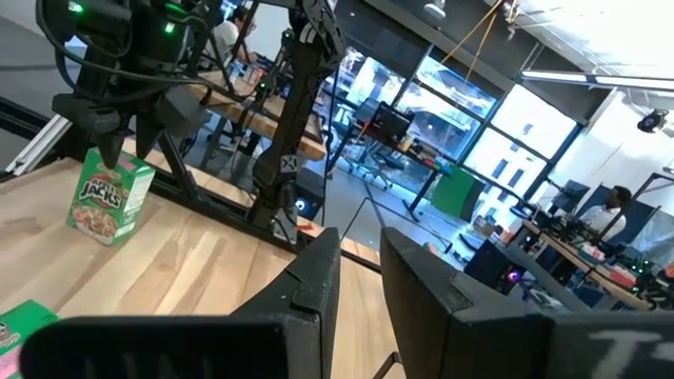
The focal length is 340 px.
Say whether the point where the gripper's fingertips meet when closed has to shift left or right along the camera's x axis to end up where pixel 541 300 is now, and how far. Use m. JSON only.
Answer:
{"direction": "right", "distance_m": 1.959}

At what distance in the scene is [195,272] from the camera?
522mm

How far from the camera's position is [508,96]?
451.2 centimetres

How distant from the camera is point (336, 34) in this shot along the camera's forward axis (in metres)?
0.534

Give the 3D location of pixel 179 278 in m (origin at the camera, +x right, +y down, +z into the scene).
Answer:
(-0.225, 0.132, 0.495)

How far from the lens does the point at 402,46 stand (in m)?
4.332

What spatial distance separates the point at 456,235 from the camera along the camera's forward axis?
4191mm

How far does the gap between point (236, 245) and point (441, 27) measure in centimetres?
444.0

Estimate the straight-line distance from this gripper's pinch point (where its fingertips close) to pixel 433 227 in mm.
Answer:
4314

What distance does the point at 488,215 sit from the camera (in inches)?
184.60

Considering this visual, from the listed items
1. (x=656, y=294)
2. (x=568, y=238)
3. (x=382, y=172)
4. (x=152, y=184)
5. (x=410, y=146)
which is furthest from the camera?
(x=382, y=172)

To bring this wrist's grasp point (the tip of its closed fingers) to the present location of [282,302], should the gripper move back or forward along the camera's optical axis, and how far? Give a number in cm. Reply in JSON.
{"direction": "back", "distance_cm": 4.7}

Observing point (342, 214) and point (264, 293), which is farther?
point (342, 214)

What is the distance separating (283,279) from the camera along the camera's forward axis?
0.072 meters

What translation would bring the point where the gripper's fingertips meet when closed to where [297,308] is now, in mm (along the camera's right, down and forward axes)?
(-17, 3, -49)

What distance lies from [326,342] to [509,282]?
11.633 ft

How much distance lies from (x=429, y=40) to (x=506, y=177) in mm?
2131

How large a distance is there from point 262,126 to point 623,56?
412.3 centimetres

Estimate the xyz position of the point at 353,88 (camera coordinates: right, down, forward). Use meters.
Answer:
(0.228, -1.259, 4.447)

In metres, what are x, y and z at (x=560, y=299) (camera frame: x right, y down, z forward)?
(1.902, 0.953, 2.891)

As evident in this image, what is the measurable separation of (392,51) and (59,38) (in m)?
4.423

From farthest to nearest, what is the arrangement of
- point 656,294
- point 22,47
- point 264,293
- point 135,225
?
point 22,47, point 656,294, point 135,225, point 264,293

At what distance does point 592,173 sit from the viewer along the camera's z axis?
4290 millimetres

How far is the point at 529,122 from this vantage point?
15.115 feet

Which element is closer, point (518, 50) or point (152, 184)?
point (152, 184)

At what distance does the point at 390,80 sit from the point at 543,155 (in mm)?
2374

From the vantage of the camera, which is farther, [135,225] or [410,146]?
[410,146]
